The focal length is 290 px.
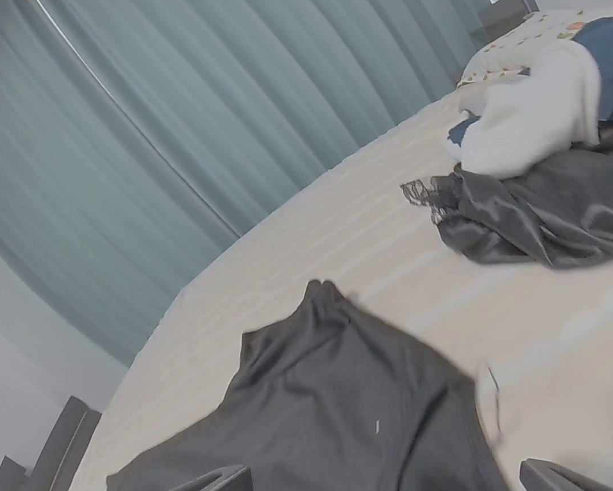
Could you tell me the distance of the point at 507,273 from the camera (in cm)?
18.1

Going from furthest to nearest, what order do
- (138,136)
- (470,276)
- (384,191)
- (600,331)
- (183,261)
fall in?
(183,261)
(138,136)
(384,191)
(470,276)
(600,331)

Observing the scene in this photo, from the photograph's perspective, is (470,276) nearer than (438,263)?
Yes

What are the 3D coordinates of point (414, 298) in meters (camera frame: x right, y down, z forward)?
(0.089, 0.042, 0.231)

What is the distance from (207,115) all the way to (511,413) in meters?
1.616

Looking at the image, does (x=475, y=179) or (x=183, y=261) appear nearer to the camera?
(x=475, y=179)

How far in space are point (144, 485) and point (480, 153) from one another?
52.7 centimetres

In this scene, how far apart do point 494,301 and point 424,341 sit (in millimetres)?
57

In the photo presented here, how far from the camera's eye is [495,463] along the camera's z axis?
0.090 m

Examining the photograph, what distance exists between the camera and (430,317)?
200 millimetres

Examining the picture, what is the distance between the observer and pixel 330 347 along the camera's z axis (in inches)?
9.62

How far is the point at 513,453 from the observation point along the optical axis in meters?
0.090

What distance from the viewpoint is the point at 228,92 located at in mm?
1379

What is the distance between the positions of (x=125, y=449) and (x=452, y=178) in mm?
698

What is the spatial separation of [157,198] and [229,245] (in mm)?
482

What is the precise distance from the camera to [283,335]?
0.293 meters

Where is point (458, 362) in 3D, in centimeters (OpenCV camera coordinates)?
(9.2, 6.9, 15.3)

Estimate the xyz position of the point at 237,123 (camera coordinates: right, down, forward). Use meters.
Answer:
(-0.338, -0.582, 1.436)

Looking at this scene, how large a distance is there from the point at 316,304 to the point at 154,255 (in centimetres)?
178.2

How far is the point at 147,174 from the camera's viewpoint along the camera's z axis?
62.16 inches

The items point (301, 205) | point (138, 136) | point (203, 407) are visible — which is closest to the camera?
point (203, 407)

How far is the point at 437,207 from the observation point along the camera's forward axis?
0.252 metres
